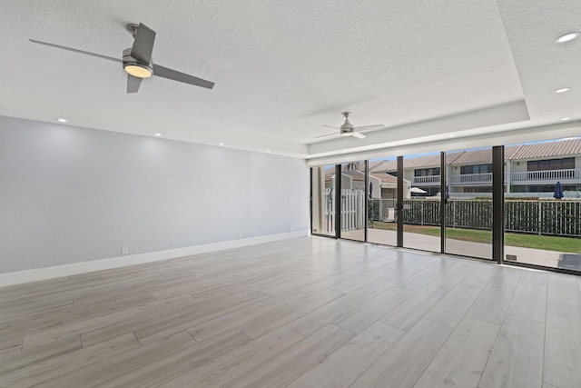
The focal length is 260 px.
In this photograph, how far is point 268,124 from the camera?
5.01 metres

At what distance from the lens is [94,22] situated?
2010mm

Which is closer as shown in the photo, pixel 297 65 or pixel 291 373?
pixel 291 373

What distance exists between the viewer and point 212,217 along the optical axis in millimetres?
5836

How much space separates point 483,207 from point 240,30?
17.6 feet

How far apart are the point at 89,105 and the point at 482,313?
5.86 m

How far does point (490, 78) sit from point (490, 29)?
115 centimetres

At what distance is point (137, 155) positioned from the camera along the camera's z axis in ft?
15.8

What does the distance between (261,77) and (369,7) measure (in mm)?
1456

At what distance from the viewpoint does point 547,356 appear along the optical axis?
6.72ft

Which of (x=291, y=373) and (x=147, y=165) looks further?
(x=147, y=165)

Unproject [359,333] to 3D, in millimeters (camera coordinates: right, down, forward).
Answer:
(638, 1302, 2383)

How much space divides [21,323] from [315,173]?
6883 mm

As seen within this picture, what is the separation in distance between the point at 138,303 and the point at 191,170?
10.1 ft

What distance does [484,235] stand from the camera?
5090mm

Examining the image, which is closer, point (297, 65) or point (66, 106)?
point (297, 65)

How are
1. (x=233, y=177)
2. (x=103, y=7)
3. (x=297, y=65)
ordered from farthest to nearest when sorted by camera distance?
(x=233, y=177) > (x=297, y=65) > (x=103, y=7)

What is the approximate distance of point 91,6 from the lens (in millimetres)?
1841

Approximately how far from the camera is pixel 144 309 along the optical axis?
2.91 meters

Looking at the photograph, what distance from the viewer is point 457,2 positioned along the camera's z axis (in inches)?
69.6

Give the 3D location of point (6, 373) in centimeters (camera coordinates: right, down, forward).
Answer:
(-206, 130, 185)

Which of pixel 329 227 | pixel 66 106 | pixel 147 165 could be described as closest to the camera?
pixel 66 106

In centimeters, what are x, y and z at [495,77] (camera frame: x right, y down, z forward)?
(236, -134, 295)
